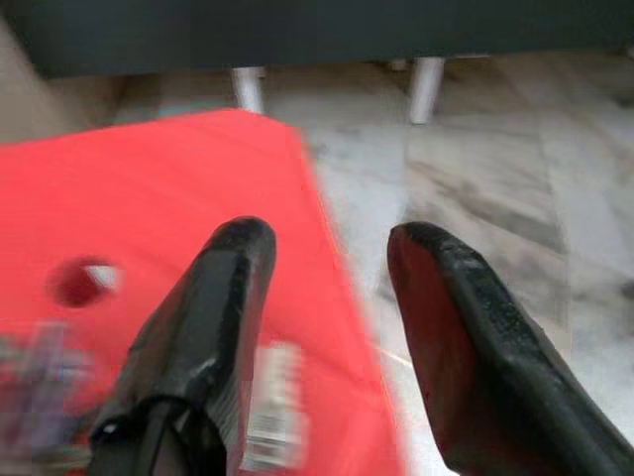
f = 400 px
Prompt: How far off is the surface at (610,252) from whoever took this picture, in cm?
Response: approx. 75.1 cm

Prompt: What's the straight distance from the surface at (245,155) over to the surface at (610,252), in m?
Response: approx. 0.781 m

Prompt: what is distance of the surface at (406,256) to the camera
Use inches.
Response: approx. 3.6 in

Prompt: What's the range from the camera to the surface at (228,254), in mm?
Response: approx. 72 mm

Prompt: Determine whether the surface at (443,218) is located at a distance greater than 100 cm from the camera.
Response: no

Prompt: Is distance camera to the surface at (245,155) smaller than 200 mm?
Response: no

